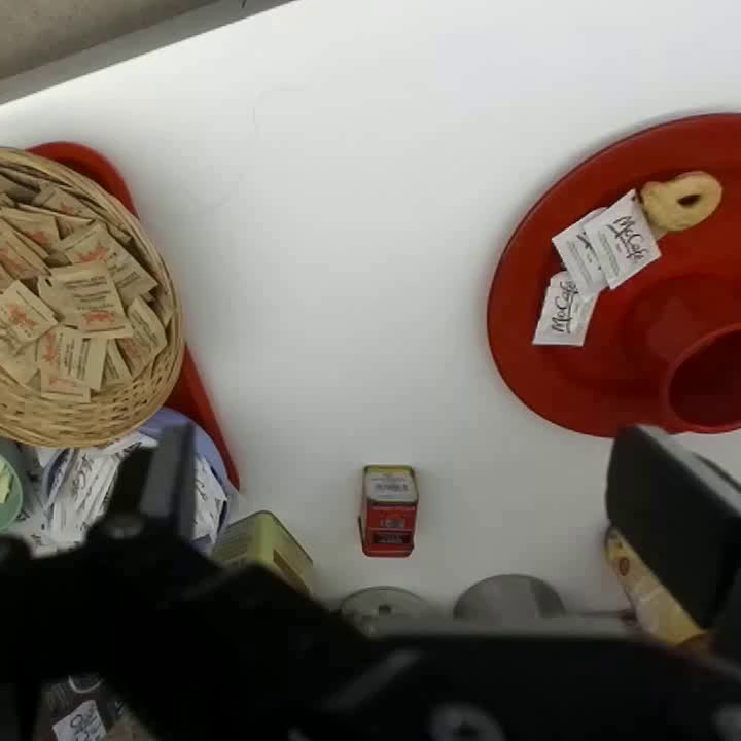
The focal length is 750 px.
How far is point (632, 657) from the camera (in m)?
0.093
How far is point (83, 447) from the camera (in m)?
0.590
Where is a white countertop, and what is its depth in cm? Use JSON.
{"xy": [337, 310], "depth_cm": 58.9}
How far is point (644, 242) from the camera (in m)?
0.536
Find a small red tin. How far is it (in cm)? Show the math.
Position in the image: (389, 510)
Edge pixels: (389, 465), (389, 557)
Size in pixels = 557 - 465 = 92 px
Physical size ~ 8.3 cm
Distance from the camera = focal length * physical size / size in pixels = 750 * 8.3 / 92 = 67.7 cm
